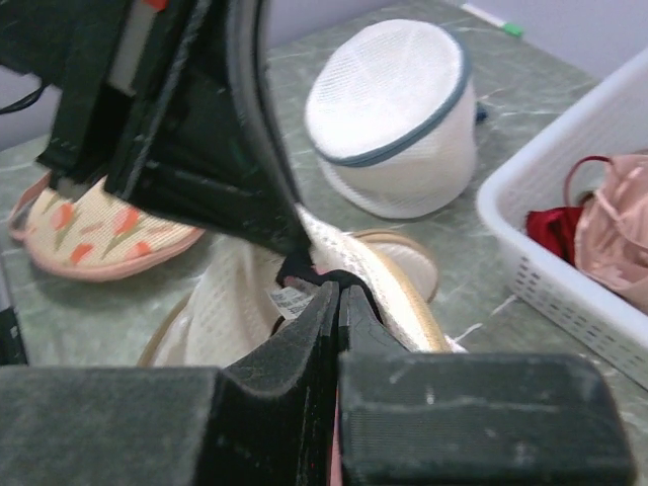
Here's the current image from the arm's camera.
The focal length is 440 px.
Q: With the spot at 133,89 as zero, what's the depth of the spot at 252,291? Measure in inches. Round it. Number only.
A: 2
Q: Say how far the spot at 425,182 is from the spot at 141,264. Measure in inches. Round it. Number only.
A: 10
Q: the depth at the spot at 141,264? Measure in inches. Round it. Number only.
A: 15
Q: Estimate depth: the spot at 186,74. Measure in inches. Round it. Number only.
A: 6
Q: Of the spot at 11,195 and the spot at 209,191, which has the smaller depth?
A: spot at 209,191
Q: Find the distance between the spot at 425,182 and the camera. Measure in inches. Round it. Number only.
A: 15
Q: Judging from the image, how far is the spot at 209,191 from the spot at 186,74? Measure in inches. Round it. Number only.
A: 2
